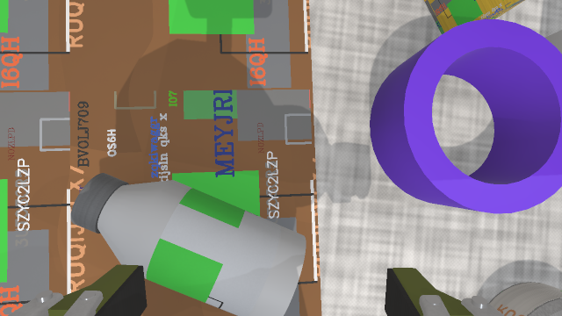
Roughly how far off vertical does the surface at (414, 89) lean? ~90 degrees
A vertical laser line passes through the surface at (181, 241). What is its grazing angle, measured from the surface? ~81 degrees
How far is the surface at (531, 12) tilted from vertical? ~90 degrees
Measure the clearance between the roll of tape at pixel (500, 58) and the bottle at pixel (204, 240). ~7.0 centimeters
